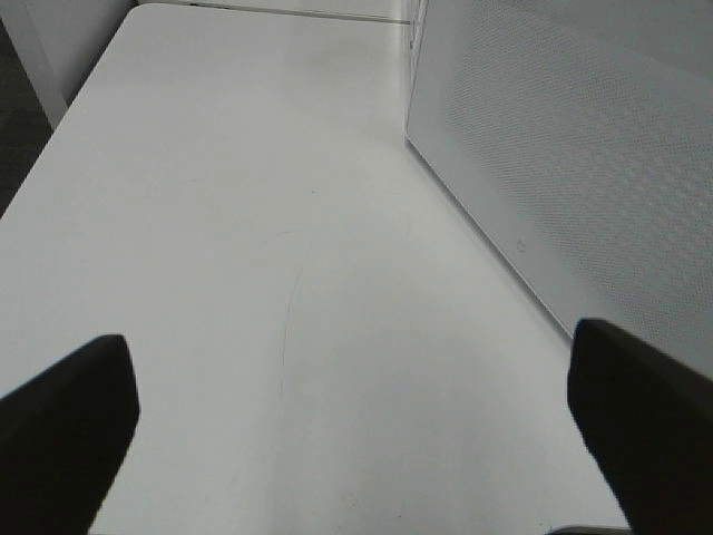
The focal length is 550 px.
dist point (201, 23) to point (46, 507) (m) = 0.694
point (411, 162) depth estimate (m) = 0.544
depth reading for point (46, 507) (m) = 0.089
